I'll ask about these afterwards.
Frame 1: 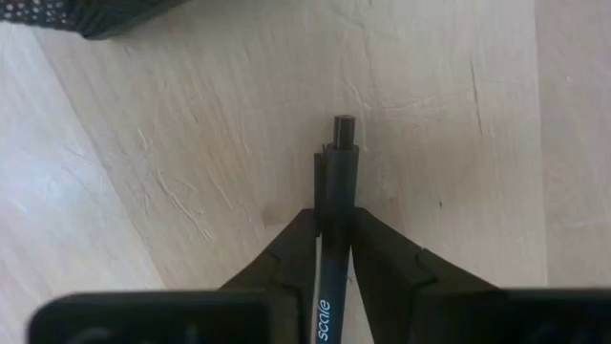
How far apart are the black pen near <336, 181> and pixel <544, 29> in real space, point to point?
6.3 cm
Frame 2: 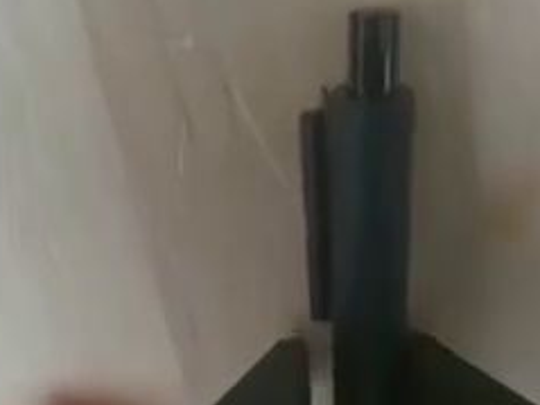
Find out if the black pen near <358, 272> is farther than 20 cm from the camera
no
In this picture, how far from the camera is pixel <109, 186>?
9.7 cm
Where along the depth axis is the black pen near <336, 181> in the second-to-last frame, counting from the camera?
8.5 cm
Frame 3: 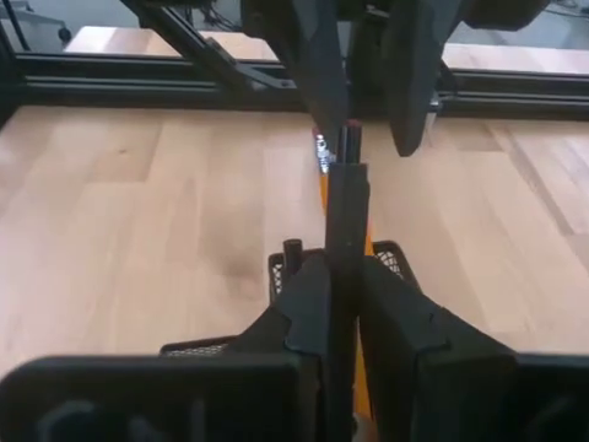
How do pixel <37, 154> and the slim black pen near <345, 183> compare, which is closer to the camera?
the slim black pen near <345, 183>
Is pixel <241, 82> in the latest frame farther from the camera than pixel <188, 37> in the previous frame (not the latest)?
yes
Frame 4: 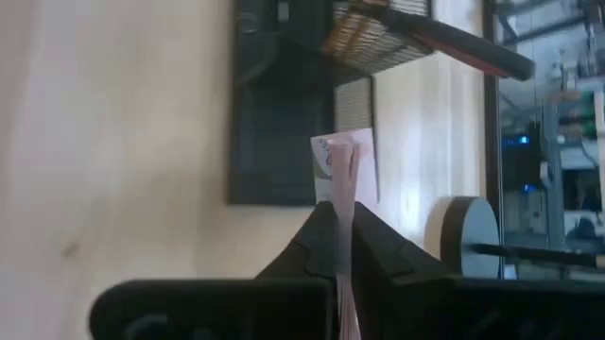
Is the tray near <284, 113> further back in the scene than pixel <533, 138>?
no
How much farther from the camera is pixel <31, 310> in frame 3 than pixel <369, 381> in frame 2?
15.7 cm
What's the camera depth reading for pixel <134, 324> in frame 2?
10.4 cm
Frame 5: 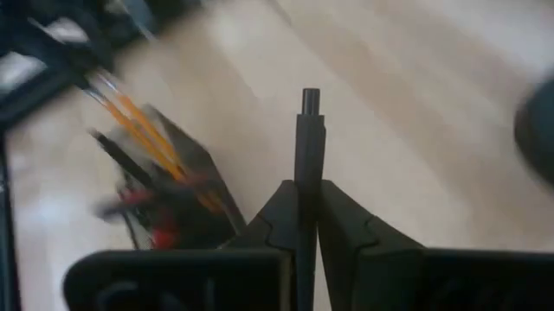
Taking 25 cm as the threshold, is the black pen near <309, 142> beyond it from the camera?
no
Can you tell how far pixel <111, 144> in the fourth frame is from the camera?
17.3 cm
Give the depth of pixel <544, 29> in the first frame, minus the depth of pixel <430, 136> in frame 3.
-33.4 cm
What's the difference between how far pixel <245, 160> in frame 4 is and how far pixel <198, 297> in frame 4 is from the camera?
19.4 cm
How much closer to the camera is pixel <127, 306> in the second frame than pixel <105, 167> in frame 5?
29.1 cm
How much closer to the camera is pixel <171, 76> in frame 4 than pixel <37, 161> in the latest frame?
23.8 cm
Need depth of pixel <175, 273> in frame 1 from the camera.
10.7 cm
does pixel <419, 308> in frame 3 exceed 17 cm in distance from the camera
no
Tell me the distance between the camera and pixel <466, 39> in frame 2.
8.3 cm
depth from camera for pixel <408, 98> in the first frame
8.2 cm
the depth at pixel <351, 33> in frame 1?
7.7 cm
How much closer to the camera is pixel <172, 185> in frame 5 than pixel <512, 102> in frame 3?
17.9 cm
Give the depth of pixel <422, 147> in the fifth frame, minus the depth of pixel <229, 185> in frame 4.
6.8 cm
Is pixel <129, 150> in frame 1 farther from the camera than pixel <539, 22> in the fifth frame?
no
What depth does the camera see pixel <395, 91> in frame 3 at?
16.1 cm
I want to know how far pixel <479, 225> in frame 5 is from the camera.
24.7 cm
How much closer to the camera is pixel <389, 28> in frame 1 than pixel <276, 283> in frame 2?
2.2 cm
